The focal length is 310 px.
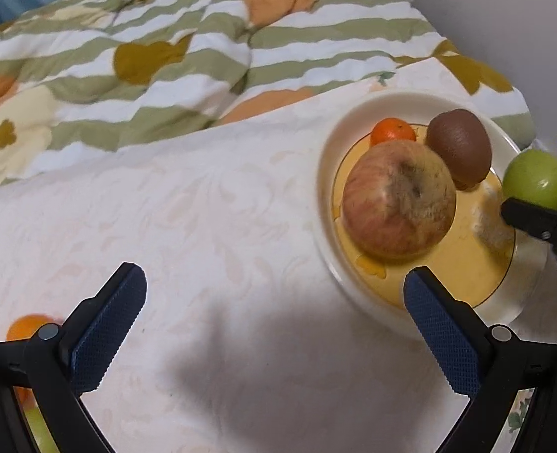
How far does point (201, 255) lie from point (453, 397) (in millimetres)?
208

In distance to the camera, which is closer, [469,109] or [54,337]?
[54,337]

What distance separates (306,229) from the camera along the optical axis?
8.51 inches

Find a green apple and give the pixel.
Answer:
(537, 179)

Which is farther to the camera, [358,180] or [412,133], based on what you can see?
[412,133]

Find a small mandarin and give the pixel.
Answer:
(394,131)

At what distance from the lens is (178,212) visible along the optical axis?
0.220 metres

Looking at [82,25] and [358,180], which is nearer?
[358,180]

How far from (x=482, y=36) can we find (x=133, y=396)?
996mm

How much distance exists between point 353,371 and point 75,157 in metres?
0.511

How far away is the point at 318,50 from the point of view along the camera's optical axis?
0.556m

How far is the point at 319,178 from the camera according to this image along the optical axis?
0.643ft

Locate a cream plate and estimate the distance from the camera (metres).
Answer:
(359, 113), 0.217 metres

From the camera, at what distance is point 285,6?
1.971ft

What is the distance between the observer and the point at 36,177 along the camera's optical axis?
242 millimetres

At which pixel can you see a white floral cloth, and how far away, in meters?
(204, 233), 0.214 meters

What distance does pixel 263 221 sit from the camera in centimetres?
21.8

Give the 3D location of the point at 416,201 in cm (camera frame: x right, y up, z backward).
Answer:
(7.3, 1.1, -15.2)

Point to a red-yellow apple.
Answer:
[399, 201]

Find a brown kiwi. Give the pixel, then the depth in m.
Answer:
(458, 146), 0.196 m

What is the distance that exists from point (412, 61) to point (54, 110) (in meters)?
0.740

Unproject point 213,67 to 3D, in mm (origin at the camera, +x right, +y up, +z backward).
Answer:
(-109, 258, -450)

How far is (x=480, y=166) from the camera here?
19.6cm
